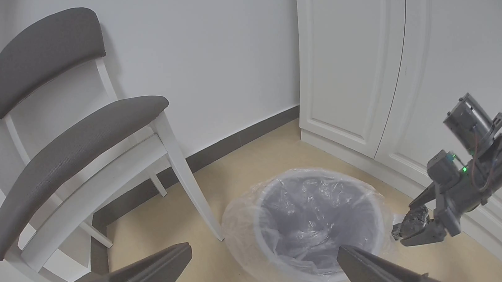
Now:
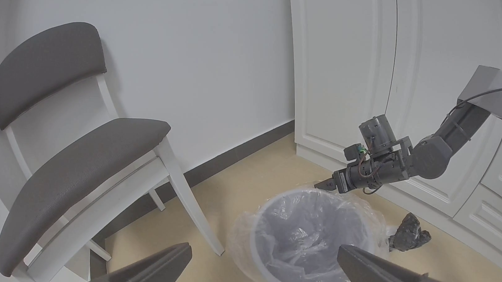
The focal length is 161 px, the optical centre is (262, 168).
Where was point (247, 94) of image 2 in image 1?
[250, 77]
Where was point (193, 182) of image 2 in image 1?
[196, 167]
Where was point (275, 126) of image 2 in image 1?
[279, 111]
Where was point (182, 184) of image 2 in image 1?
[183, 168]
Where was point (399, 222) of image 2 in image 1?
[406, 210]
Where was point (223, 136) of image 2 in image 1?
[225, 121]
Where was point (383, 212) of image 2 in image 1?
[390, 199]
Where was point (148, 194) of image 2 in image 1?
[149, 179]
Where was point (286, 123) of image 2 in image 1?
[291, 108]
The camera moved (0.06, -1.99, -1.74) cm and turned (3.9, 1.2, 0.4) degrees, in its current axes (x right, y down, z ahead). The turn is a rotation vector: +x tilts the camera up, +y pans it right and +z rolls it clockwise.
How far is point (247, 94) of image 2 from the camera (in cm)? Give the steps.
In image 1: (250, 77)
Lens distortion: too large to triangulate
Depth ≈ 77.1 cm
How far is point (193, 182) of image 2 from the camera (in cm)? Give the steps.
In image 1: (196, 167)
Lens distortion: small
Corrected for the turn = (196, 167) rotated by (-3.9, -1.2, -0.4) degrees = (192, 178)
Shift in y = 178 - 182 = -4 px, too small to triangulate
Depth ≈ 76.7 cm
